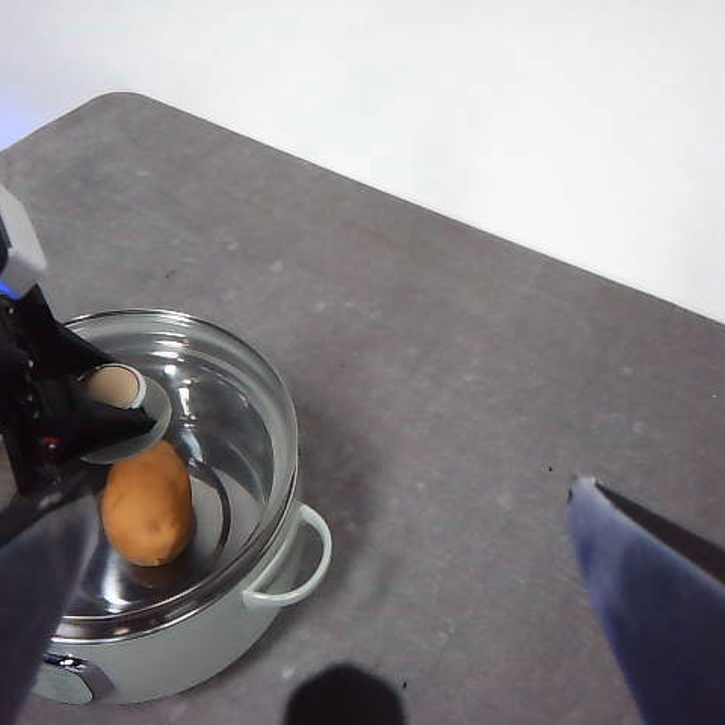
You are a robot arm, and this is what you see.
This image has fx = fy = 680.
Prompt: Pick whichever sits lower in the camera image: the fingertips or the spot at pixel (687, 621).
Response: The spot at pixel (687, 621)

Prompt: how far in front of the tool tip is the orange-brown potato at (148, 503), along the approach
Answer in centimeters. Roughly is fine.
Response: Approximately 29 centimeters

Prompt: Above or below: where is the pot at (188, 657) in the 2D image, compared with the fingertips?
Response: Below

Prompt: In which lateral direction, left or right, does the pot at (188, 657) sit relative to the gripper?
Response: Left

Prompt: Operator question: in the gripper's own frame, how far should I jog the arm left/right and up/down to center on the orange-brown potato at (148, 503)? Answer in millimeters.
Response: 128 millimeters left, 193 millimeters down

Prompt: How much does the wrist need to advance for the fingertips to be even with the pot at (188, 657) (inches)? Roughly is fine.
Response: Approximately 9 inches

